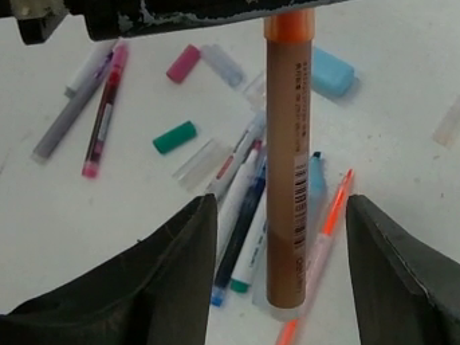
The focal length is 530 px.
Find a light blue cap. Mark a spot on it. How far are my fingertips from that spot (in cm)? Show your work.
Where the fingertips would meet: pixel (279, 187), depth ≈ 14.9 cm
Light blue cap: pixel (331, 71), depth ≈ 35.5 cm
Ahead = object depth - fingertip depth = 35.5 - 14.9 = 20.6 cm
Right of the fingertips ≈ 3.3 cm
Down from the fingertips ≈ -5.3 cm
Total distance = √(ahead² + right² + down²) = √(20.6² + 3.3² + (-5.3)²) = 21.5 cm
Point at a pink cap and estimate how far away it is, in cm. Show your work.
Location: (183, 63)
Edge pixels: (171, 80), (197, 50)
Size in the image = √((197 - 171)² + (80 - 50)²) = 40 px
Actual size ≈ 3.1 cm
Distance from the camera = focal length × actual size / size in the image = 530 × 3.1 / 40 = 41.1 cm
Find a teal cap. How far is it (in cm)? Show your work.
Location: (173, 138)
Edge pixels: (157, 148), (195, 126)
Size in the image = √((195 - 157)² + (148 - 126)²) = 44 px
Actual size ≈ 3.2 cm
Distance from the camera = focal length × actual size / size in the image = 530 × 3.2 / 44 = 38.5 cm
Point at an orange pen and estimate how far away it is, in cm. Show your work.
Location: (289, 142)
Edge pixels: (267, 159), (307, 159)
Size in the image = 307 - 267 = 40 px
Actual size ≈ 1.0 cm
Distance from the camera = focal length × actual size / size in the image = 530 × 1.0 / 40 = 13.2 cm
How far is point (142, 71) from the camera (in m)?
0.42
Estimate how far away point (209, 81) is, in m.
0.40
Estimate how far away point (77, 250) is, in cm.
37.4
